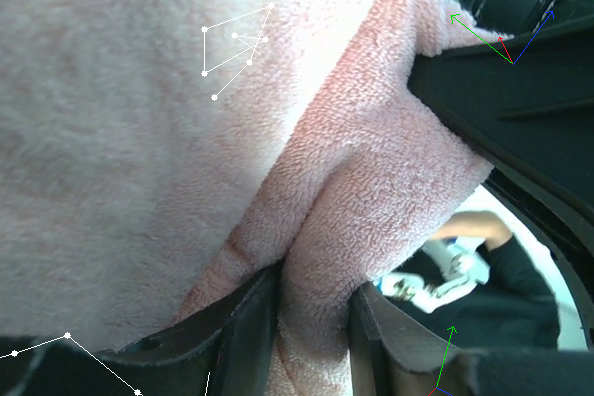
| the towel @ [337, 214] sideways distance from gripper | 0.4 inches to the right. |
